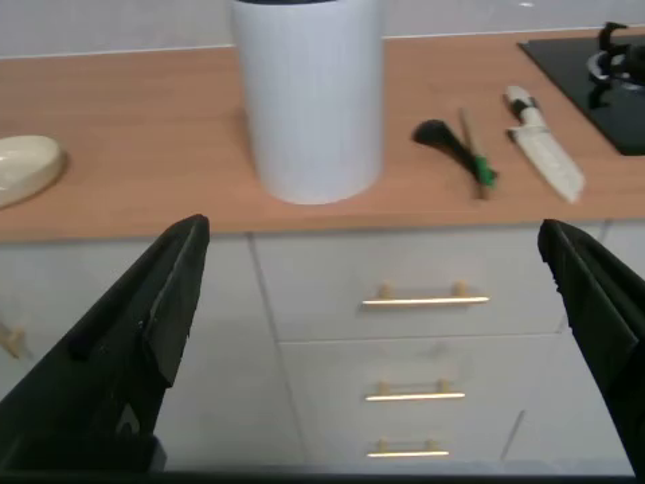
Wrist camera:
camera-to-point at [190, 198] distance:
41.4 cm
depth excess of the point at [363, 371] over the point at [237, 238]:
14.9 cm
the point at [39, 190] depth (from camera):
44.9 cm
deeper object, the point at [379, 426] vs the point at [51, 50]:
the point at [51, 50]
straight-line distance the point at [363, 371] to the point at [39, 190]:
42.3 cm
